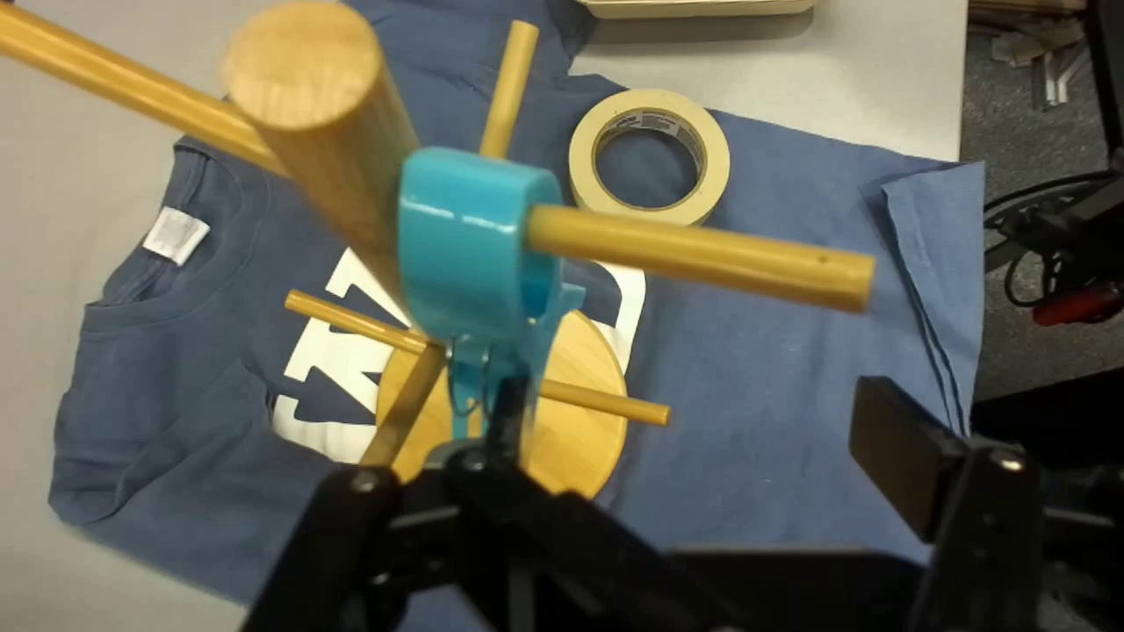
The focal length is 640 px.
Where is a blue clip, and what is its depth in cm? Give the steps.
Position in the image: (489, 297)
Endpoints: (406, 302), (559, 265)
Size in pixels = √((559 − 406)² + (302 − 265)²) = 157 px
Real size ≈ 3.2 cm
Depth = focal length × real size / size in pixels = 640 × 3.2 / 157 = 13.0 cm
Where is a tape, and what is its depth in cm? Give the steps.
Position in the image: (661, 111)
Endpoints: (571, 141), (729, 167)
Size in pixels = √((729 − 571)² + (167 − 141)²) = 160 px
Real size ≈ 11.1 cm
Depth = focal length × real size / size in pixels = 640 × 11.1 / 160 = 44.4 cm
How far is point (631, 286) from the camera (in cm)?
44.2
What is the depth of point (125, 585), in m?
0.388
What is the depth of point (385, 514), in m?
0.103
